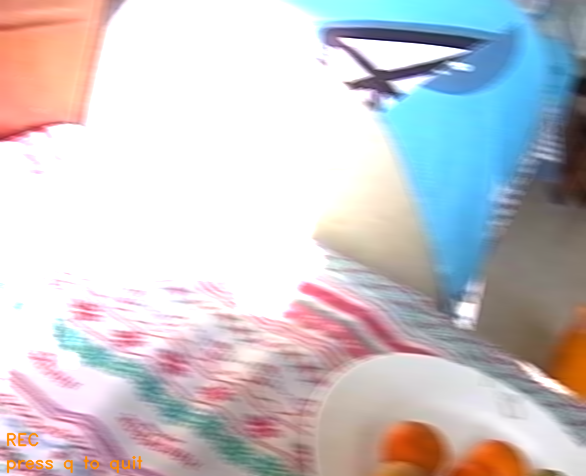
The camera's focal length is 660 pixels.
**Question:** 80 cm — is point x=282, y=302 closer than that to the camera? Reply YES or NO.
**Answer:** YES

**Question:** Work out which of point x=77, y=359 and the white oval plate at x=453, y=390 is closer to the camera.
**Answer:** point x=77, y=359

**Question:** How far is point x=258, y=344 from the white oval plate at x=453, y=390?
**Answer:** approx. 12.3 cm

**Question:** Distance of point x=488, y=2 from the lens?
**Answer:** approx. 41.0 cm

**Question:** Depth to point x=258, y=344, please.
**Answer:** approx. 36.6 cm

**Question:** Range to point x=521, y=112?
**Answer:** approx. 42.3 cm

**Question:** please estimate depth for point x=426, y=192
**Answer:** approx. 44.6 cm

